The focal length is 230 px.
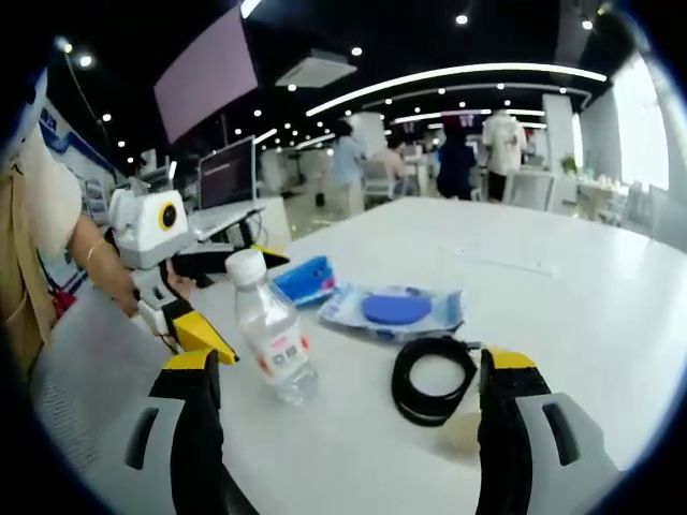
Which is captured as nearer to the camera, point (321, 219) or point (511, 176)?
point (511, 176)

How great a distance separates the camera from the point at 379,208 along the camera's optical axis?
1.030 m

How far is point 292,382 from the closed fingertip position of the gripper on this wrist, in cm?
11.6

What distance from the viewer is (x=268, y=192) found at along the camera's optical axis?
16.220 feet

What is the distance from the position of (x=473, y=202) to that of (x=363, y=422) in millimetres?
1051

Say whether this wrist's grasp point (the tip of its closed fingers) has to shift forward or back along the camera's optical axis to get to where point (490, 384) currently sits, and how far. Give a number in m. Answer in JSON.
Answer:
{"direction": "back", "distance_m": 0.060}

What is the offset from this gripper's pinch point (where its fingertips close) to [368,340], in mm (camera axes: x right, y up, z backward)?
(17, -65, -170)

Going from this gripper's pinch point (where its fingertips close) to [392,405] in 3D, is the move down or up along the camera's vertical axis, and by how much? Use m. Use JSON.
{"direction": "down", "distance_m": 0.104}

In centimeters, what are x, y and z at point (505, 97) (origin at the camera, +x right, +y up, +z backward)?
(382.1, 380.8, -356.5)

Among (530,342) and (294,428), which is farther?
(530,342)

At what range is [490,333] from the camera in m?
0.258

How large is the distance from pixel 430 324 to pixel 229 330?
32.9 centimetres

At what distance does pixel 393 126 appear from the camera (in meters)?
3.194

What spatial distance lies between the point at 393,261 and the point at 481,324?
0.267 m

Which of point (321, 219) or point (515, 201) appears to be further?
point (321, 219)

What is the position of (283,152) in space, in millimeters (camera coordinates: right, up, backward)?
(-1555, 2424, -4991)

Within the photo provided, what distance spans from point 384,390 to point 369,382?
21 millimetres

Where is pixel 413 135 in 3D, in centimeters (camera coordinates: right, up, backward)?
(101.4, 182.0, -310.2)

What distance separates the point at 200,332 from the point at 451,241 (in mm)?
588

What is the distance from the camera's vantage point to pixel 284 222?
7.118ft

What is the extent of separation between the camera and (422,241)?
0.593 metres

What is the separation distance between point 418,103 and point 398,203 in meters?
5.383

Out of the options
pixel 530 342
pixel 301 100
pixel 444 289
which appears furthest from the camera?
pixel 301 100

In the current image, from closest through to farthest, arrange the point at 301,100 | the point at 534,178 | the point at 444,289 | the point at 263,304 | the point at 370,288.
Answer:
1. the point at 263,304
2. the point at 444,289
3. the point at 370,288
4. the point at 534,178
5. the point at 301,100

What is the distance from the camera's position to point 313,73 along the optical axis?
250.5 centimetres

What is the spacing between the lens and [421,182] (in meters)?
3.589

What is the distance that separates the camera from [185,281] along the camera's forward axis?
0.203 m
